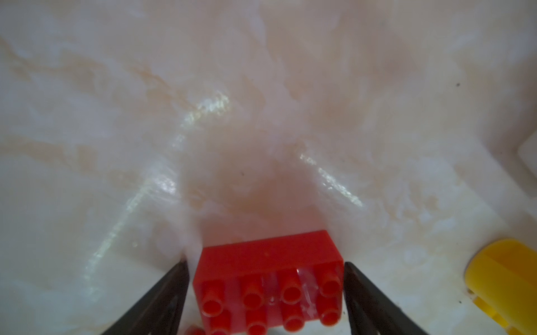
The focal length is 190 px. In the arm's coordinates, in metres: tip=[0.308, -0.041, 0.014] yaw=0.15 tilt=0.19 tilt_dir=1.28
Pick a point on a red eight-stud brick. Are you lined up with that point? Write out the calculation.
Red eight-stud brick: at (270, 289)
Going straight down, the gripper lands at: (263, 272)
Error right in the picture ≈ 0.002 m
Error up in the picture ≈ 0.005 m, ignoring height (the point only appears below the landing spot because of the viewpoint)
Picture right, in the arm's axes = (cos(yaw), sin(yaw)) = (cos(0.15), sin(0.15)) = (0.989, 0.149)
Picture up, in the arm's axes = (-sin(yaw), cos(yaw)) = (-0.149, 0.989)
Move = error right × picture right + error up × picture up = 0.002 × (0.989, 0.149) + 0.005 × (-0.149, 0.989) = (0.001, 0.005) m
New position = tip + move = (0.308, -0.041) + (0.001, 0.005) = (0.309, -0.036) m
Length of the move = √(0.001² + 0.005²) = 0.005 m
Lined up (within 0.02 m)? 0.005 < 0.02, so yes
